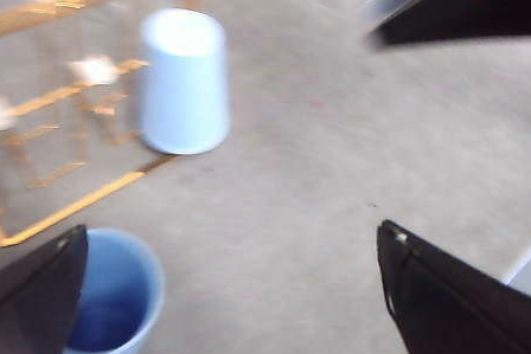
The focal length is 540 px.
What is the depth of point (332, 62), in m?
0.67
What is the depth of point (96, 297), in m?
0.41
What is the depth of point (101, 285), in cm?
40.1
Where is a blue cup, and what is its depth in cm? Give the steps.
Pixel: (183, 92)
Edges: (184, 10), (184, 153)
Size in the image = 153 − 10 = 143 px
Real size ≈ 13.0 cm
Depth = focal length × real size / size in the image = 540 × 13.0 / 143 = 49.1 cm
